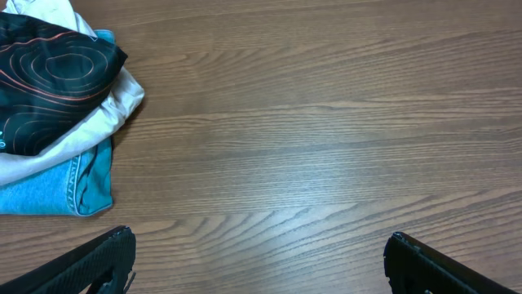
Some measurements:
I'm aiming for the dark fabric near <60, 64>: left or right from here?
Left
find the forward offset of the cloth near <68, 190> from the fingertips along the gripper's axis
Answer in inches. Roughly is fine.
8 inches
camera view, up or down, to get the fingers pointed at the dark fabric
Up
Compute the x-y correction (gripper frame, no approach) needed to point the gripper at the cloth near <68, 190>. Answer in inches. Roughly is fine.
10 inches left, 5 inches down
